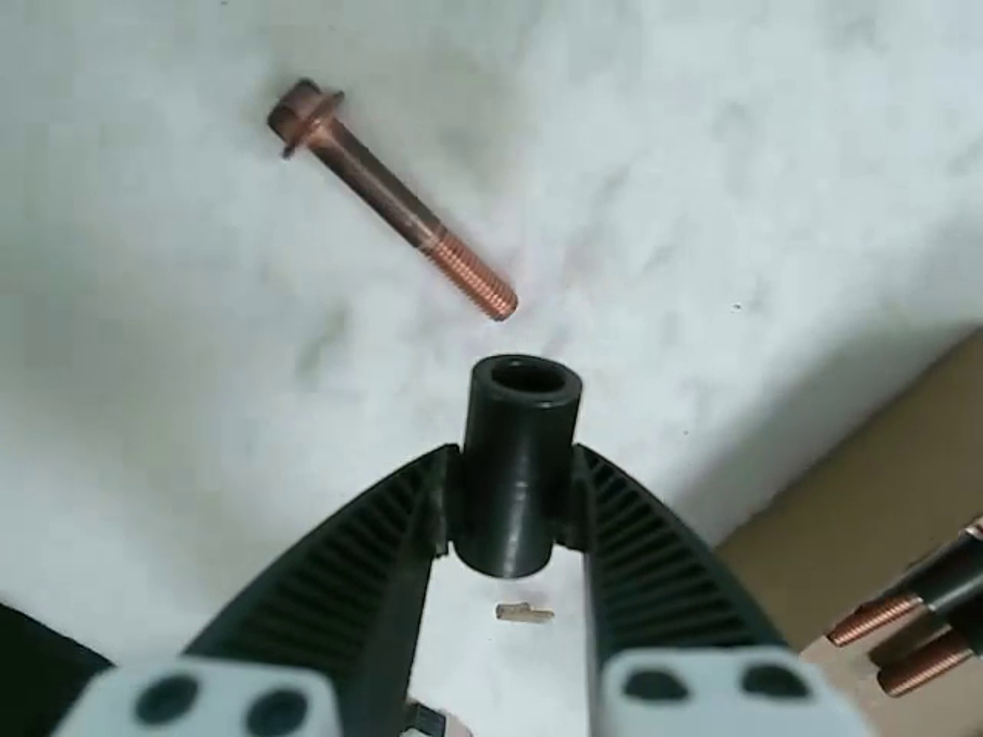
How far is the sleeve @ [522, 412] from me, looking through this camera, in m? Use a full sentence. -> In camera coordinates, the sleeve @ [522, 412] has a depth of 0.119m.
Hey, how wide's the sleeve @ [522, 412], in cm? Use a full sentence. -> A grasp on the sleeve @ [522, 412] requires a jaw opening of about 1.9cm.
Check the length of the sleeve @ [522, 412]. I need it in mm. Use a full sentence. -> The longest visible dimension of the sleeve @ [522, 412] is 42mm.
